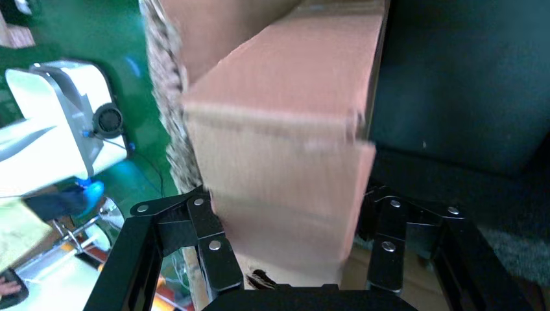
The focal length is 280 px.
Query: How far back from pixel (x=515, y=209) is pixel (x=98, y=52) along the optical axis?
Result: 1.34 metres.
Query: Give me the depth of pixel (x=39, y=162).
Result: 1.43 metres.
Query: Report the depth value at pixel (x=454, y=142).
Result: 0.30 metres.
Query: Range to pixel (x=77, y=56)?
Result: 1.71 metres.
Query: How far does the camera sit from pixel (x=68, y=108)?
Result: 1.49 metres.
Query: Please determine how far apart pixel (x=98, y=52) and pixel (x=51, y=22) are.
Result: 0.38 metres.
